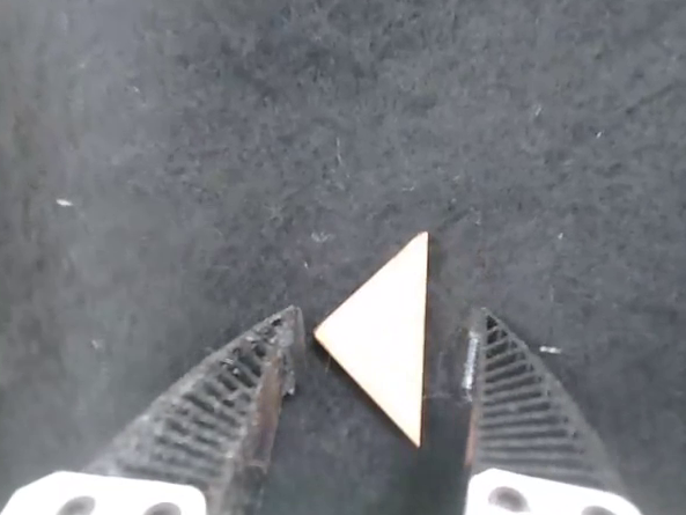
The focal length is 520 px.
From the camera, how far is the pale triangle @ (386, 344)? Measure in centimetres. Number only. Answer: 11.5
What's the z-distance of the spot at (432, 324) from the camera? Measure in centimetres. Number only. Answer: 11.9
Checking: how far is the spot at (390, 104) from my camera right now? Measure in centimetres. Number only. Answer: 12.1
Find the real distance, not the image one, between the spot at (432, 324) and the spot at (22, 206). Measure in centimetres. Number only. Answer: 10.0
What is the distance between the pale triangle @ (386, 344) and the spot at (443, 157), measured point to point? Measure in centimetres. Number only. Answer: 4.5
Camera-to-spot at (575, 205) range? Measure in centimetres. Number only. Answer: 12.0
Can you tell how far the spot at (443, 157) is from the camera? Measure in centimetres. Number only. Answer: 12.1
